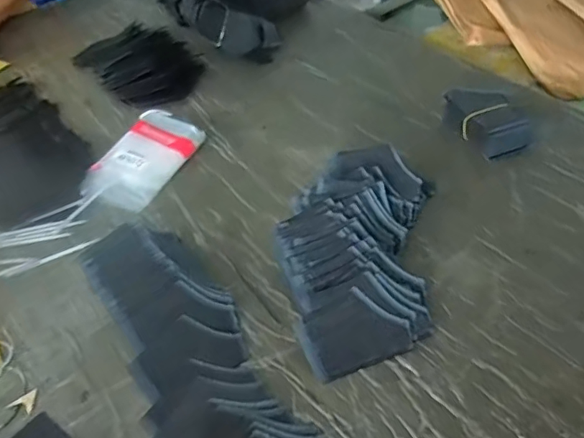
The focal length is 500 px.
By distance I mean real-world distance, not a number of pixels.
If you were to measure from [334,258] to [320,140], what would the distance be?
9.81 inches

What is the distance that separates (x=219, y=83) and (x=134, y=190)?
0.899 ft

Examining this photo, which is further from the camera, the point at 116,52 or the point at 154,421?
the point at 116,52

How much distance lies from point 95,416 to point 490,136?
569 millimetres

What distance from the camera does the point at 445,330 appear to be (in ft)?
1.693

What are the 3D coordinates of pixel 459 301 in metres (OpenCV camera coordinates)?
(0.179, 0.089, 0.538)

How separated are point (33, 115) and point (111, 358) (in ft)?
1.487

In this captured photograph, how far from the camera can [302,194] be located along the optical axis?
0.602 metres

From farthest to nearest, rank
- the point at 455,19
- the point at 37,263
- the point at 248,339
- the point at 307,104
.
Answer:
the point at 455,19 > the point at 307,104 > the point at 37,263 > the point at 248,339

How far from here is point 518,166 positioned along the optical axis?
0.661m

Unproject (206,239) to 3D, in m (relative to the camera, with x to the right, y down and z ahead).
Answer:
(-0.105, 0.025, 0.617)

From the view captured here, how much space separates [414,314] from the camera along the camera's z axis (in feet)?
1.696

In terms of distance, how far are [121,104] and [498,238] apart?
59.0 cm

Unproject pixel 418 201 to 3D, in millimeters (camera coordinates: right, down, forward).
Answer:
(154, -21, 611)

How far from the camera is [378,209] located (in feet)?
1.914

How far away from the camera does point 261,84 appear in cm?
82.4

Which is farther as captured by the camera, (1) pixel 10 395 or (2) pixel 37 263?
(2) pixel 37 263

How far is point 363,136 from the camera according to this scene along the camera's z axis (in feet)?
2.402

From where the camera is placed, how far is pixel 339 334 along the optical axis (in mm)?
501

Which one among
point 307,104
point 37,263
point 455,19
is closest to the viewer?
point 37,263

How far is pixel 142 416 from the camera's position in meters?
0.474

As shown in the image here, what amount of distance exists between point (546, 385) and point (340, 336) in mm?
196

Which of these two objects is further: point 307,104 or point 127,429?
point 307,104
